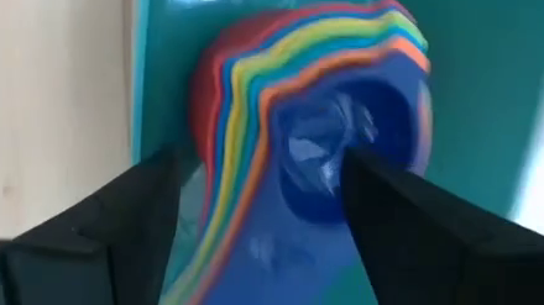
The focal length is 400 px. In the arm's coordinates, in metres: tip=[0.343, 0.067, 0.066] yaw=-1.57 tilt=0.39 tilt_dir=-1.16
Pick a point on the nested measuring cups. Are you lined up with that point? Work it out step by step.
Nested measuring cups: at (320, 105)
Spot straight below the gripper: (259, 157)
Gap right in the picture: about 0.016 m
Gap up in the picture: about 0.015 m
Picture right, in the arm's axes = (cos(yaw), sin(yaw)) = (cos(-1.57), sin(-1.57)) = (0.001, -1.000)
Picture up, in the arm's axes = (-sin(yaw), cos(yaw)) = (1.000, 0.001)
Move = gap right * picture right + gap up * picture up = 0.016 * (0.001, -1.000) + 0.015 * (1.000, 0.001) = (0.015, -0.016) m
Target = tip + move = (0.343, 0.067) + (0.015, -0.016) = (0.358, 0.051) m
Distance to move = sqrt(0.015^2 + (-0.016)^2) = 0.022 m
Lined up (within 0.02 m)? 0.022 >= 0.02, so no
